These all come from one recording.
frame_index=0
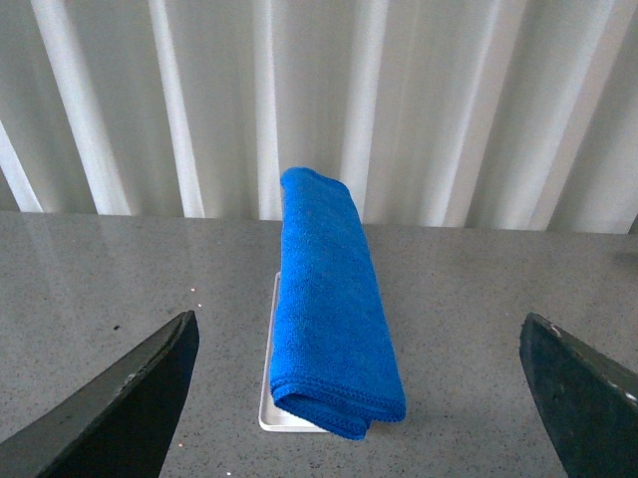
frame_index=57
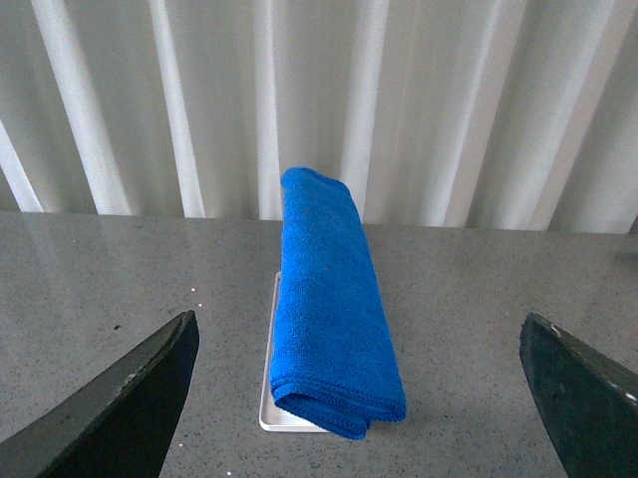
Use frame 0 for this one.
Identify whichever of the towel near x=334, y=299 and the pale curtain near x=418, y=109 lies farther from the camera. The pale curtain
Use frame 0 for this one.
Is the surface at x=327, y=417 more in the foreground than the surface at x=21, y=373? Yes
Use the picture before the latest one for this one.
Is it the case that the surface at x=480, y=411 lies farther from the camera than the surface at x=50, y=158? No
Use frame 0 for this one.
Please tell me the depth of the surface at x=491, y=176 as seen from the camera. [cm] 71.6 centimetres
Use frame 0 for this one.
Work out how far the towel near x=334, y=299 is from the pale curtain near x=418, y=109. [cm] 43.0 centimetres
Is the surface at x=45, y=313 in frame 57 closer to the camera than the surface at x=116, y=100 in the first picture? Yes
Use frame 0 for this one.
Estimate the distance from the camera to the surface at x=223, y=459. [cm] 34.5 centimetres
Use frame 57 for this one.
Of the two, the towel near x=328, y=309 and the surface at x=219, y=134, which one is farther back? The surface at x=219, y=134
